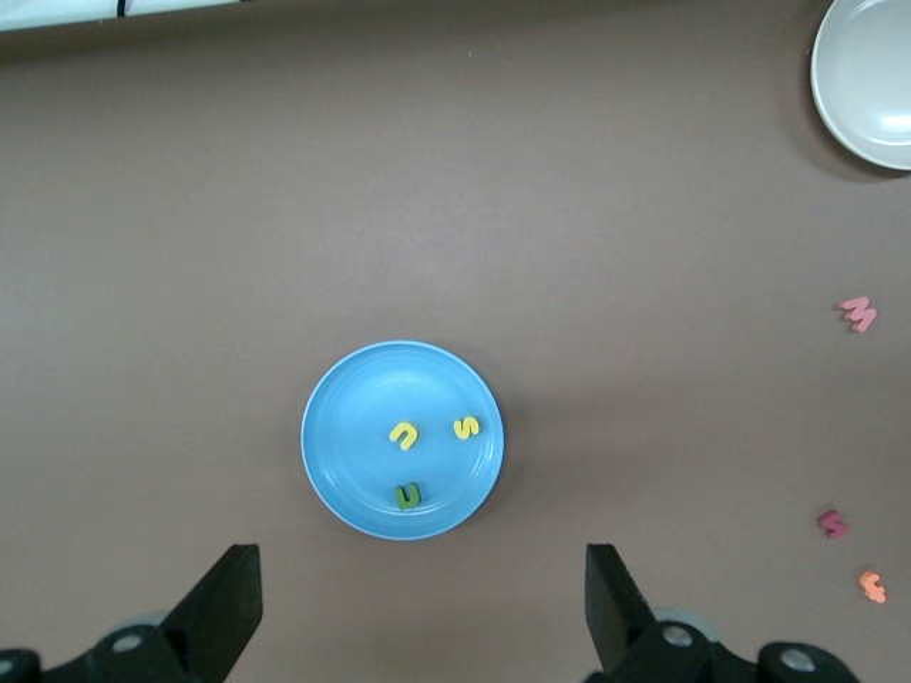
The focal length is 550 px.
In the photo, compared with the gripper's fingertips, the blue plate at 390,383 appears higher.
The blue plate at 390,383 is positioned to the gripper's left.
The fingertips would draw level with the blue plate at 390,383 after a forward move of 38.7 cm.
